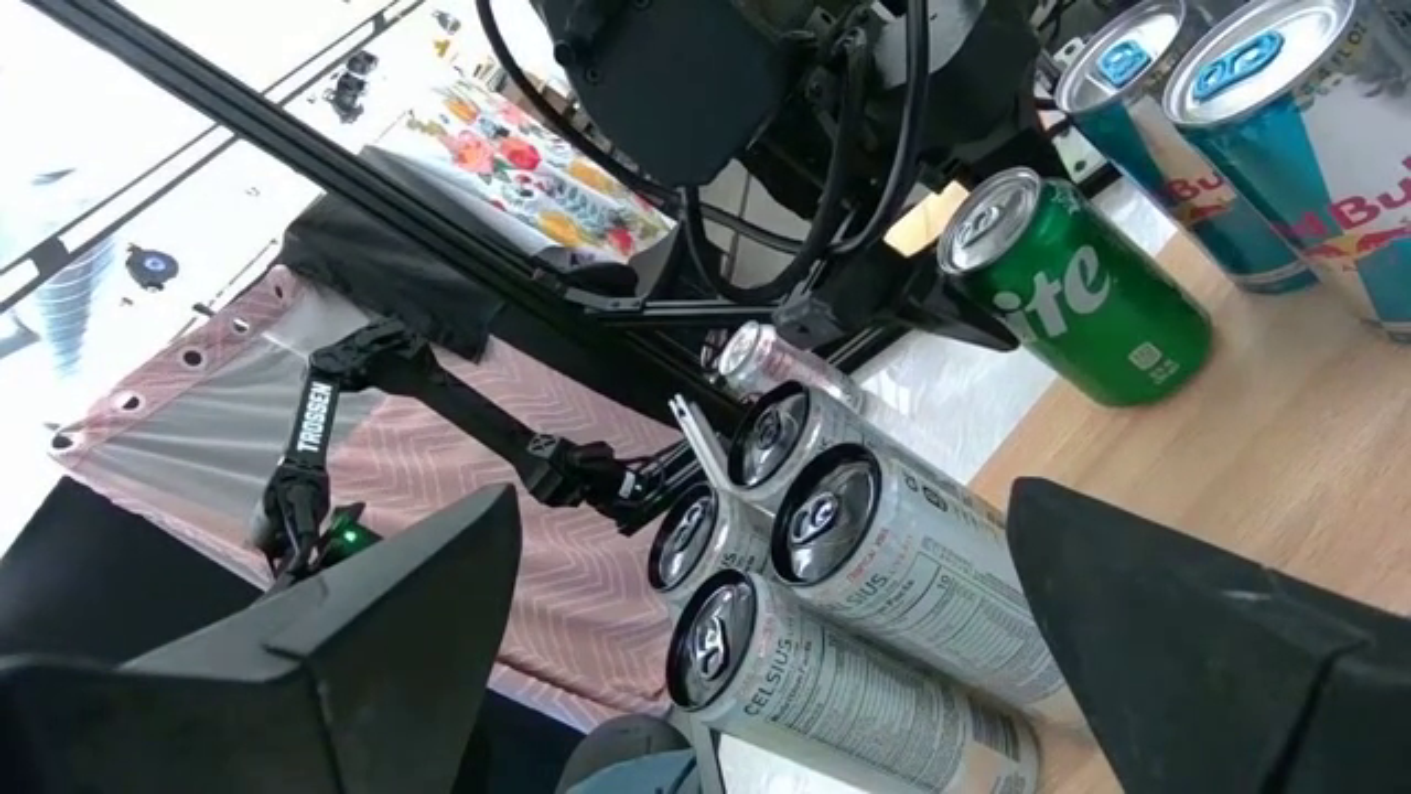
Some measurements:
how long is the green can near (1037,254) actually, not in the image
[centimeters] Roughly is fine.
13 centimeters
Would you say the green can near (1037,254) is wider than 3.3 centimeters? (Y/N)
Y
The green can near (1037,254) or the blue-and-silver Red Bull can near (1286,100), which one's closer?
the blue-and-silver Red Bull can
